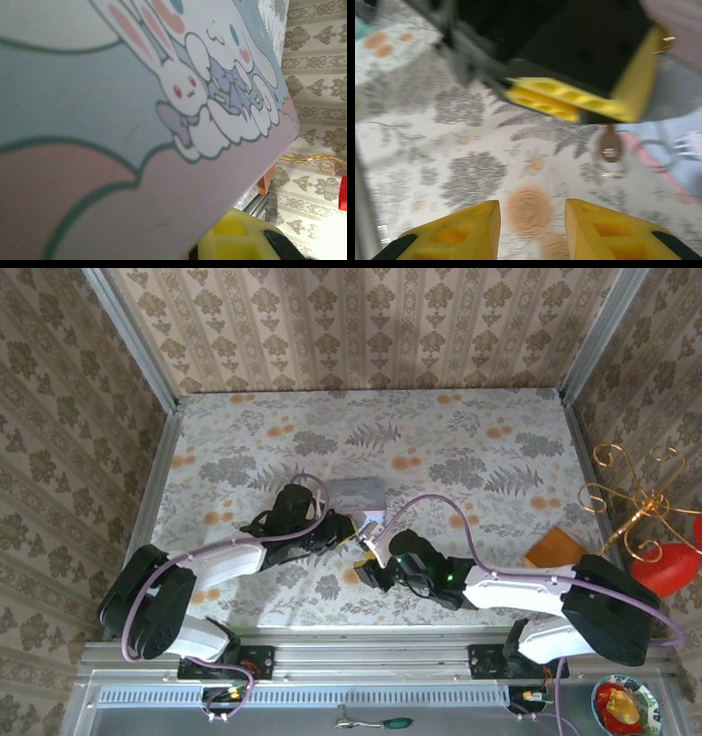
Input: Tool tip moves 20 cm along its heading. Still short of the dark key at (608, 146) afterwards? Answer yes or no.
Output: No.
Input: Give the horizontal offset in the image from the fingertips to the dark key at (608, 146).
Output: Should be 7.2 cm to the right.
